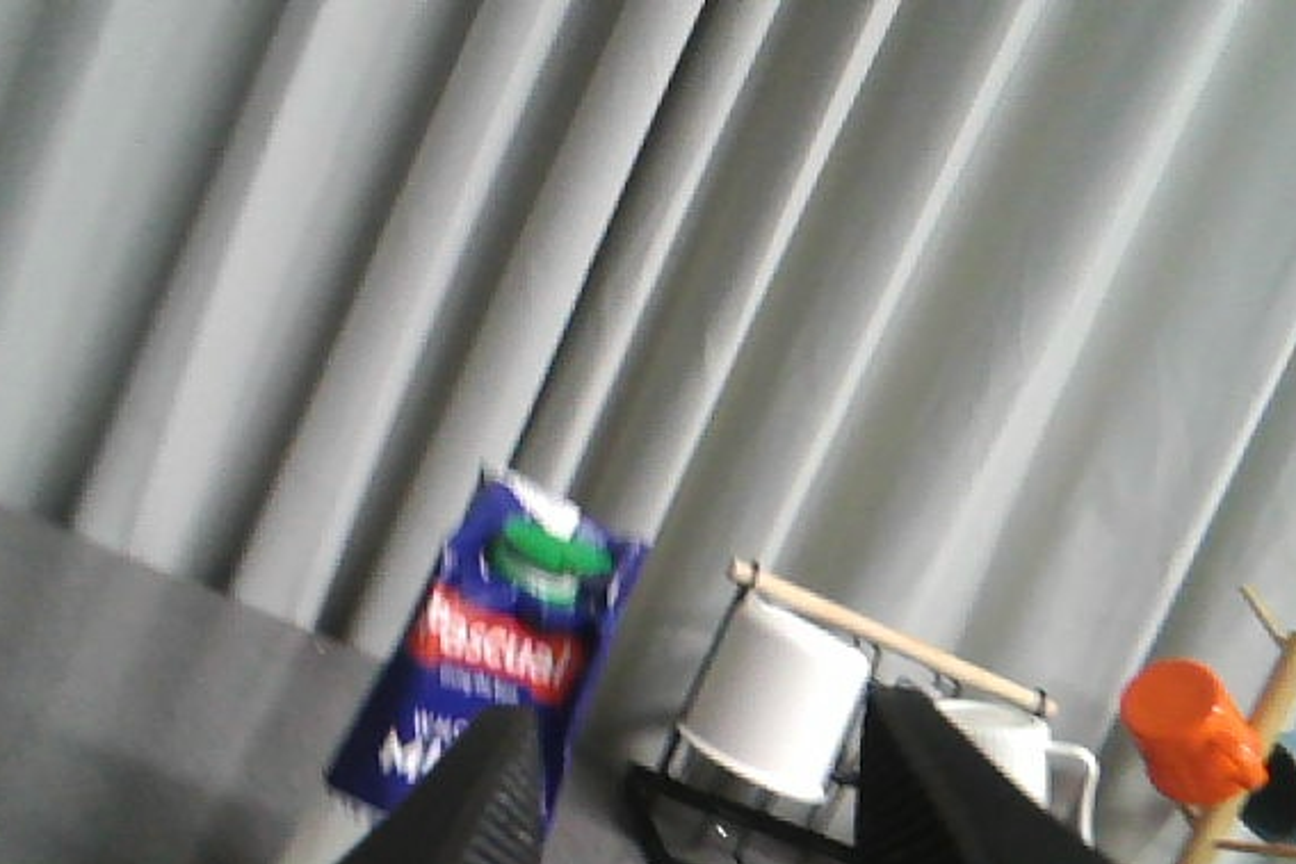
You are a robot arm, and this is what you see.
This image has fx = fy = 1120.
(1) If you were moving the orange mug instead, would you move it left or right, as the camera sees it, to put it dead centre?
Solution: left
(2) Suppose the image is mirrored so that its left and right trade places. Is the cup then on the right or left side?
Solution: left
